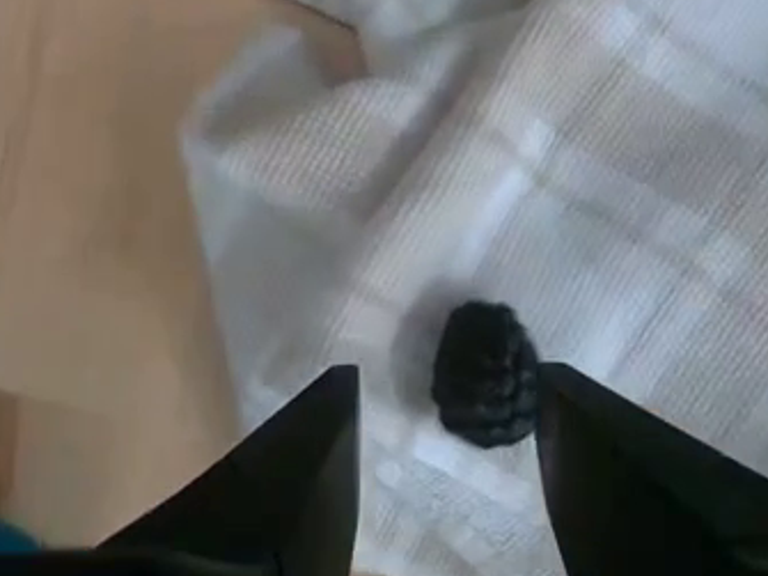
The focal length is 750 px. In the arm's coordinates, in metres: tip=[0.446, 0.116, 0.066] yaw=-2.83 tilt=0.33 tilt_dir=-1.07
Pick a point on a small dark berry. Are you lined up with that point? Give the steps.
Small dark berry: at (484, 370)
Spot straight below the gripper: (452, 353)
Error right in the picture ≈ 0.006 m
Error up in the picture ≈ -0.003 m
Picture right, in the arm's axes = (cos(yaw), sin(yaw)) = (cos(-2.83), sin(-2.83)) = (-0.952, -0.307)
Picture up, in the arm's axes = (-sin(yaw), cos(yaw)) = (0.307, -0.952)
Move = error right × picture right + error up × picture up = 0.006 × (-0.952, -0.307) + (-0.003) × (0.307, -0.952) = (-0.007, 0.001) m
Goal = tip + move = (0.446, 0.116) + (-0.007, 0.001) = (0.439, 0.117) m
Length of the move = √((-0.007)² + 0.001²) = 0.007 m
Lined up (within 0.02 m)? 0.007 < 0.02, so yes
